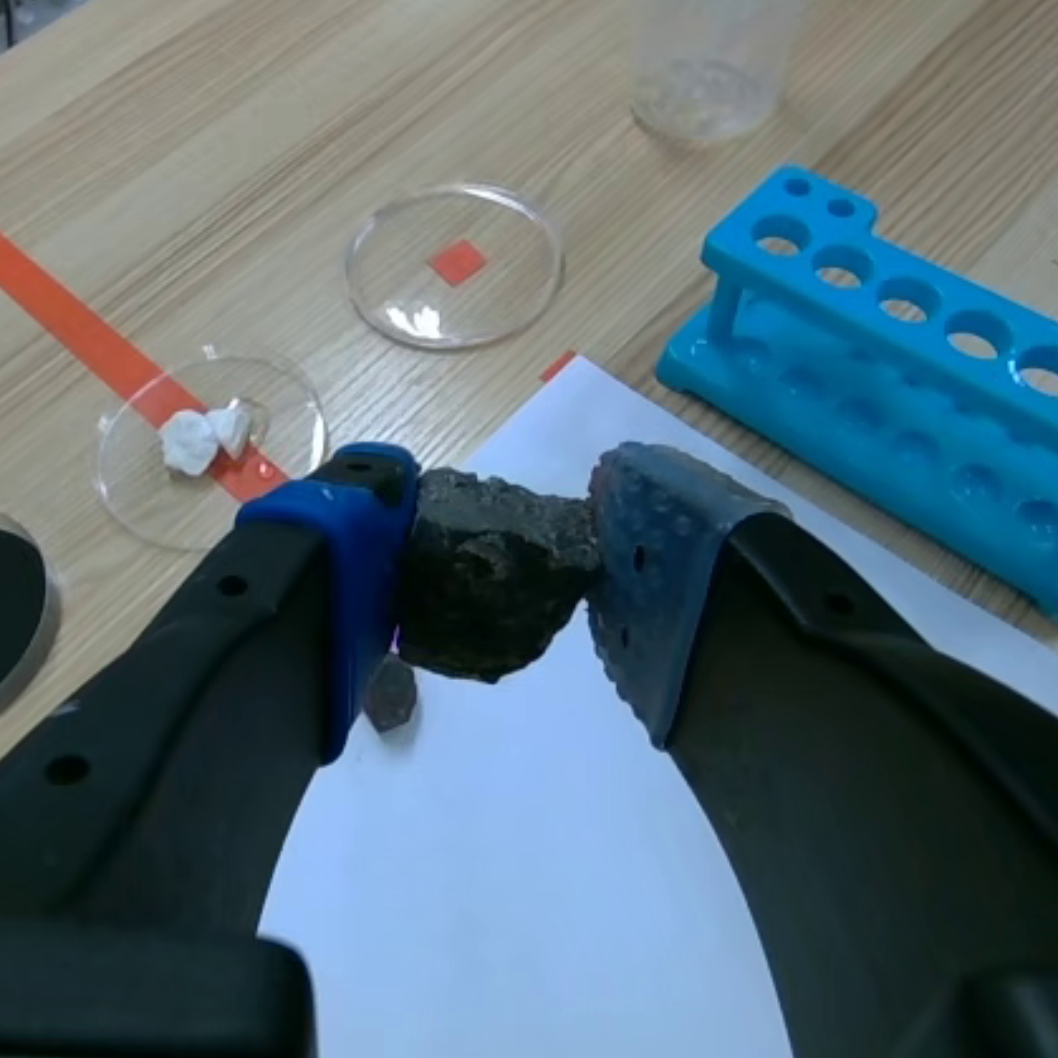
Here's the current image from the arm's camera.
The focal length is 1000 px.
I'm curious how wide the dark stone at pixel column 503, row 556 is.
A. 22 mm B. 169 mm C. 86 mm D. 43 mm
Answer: A
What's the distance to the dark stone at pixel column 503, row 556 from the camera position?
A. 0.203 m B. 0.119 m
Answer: B
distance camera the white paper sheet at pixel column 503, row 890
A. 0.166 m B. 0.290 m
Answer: B
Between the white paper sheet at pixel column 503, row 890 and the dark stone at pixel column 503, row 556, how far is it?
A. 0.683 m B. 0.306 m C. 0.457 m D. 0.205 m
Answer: D
